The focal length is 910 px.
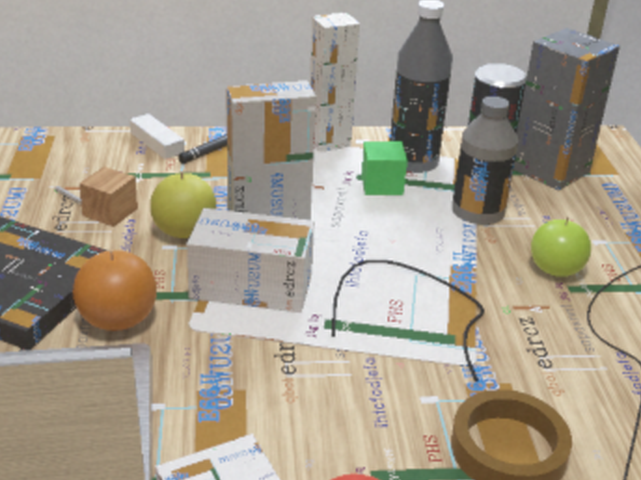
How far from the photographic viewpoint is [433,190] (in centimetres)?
115.5

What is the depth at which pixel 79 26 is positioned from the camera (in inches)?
55.56

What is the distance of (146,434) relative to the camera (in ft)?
2.562

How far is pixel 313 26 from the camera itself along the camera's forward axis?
1156 mm

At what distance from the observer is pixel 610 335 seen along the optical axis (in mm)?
937

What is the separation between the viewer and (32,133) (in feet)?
4.066

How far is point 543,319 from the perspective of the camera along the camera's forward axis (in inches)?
37.58

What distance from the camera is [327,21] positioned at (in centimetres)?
114.1

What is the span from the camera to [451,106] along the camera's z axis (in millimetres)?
1548
